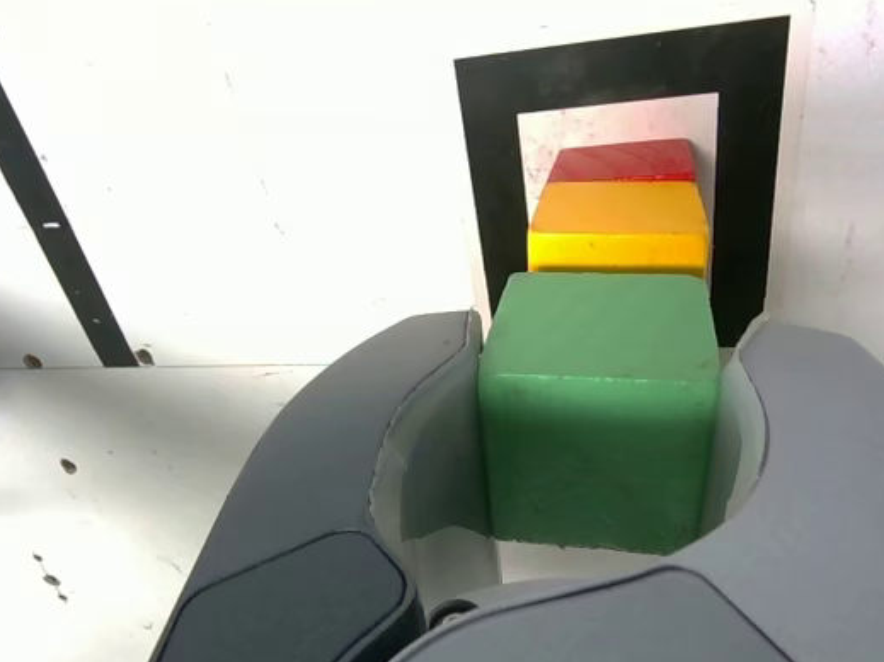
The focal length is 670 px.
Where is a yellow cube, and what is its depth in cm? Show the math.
Location: (595, 225)
Edges: (530, 229), (707, 229)
Size in the image = 707 − 530 = 177 px
Real size ≈ 3.9 cm
Depth = focal length × real size ÷ size in the image = 670 × 3.9 ÷ 177 = 14.8 cm
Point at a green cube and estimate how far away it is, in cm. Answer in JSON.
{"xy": [564, 473], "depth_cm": 11.3}
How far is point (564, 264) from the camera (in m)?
0.151
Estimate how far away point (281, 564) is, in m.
0.072
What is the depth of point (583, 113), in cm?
20.7
